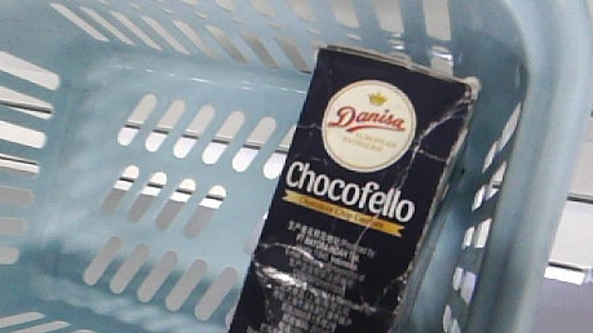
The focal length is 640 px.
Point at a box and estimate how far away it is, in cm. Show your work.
Pixel: (339, 265)
Endpoints: (251, 258), (397, 307)
Size in the image = sqrt((397 - 251)^2 + (307 - 258)^2) = 154 px
Actual size ≈ 4.1 cm
Distance = focal length * actual size / size in the image = 640 * 4.1 / 154 = 17.0 cm
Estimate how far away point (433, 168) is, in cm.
15.8
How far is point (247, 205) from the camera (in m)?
0.336
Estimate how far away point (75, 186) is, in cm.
37.1
